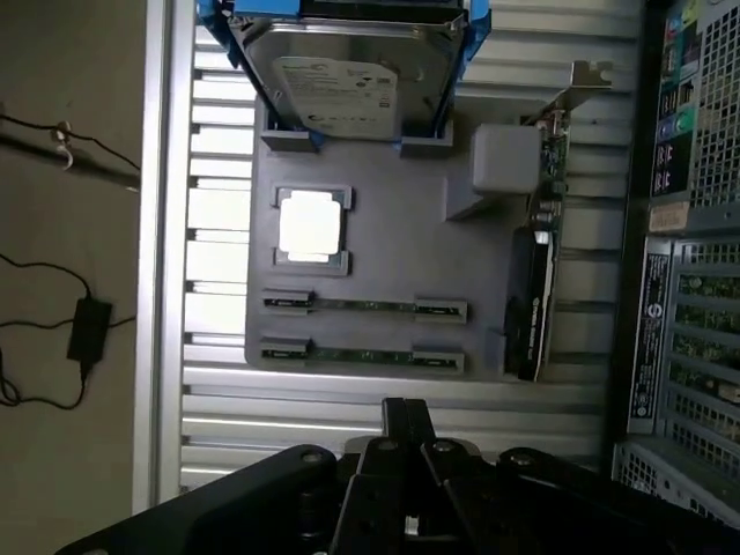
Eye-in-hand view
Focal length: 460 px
point (80, 72) distance from viewpoint: 118 cm
the processor chip at (311, 226) distance from viewpoint: 32 cm
the grey holder at (382, 220) distance from viewpoint: 33 cm
the upright green expansion card at (538, 265) distance from viewpoint: 26 cm
the floor at (64, 220) distance from viewpoint: 118 cm
point (338, 158) distance from viewpoint: 33 cm
point (316, 286) z-depth: 33 cm
camera depth of point (530, 227): 27 cm
